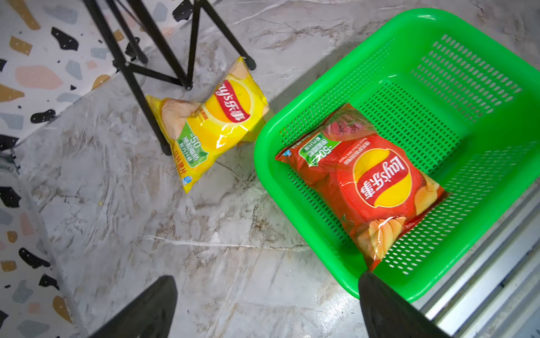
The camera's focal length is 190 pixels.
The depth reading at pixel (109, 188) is 366 millimeters.
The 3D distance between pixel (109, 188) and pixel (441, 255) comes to 530 millimeters.
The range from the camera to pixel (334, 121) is 295 millimeters.
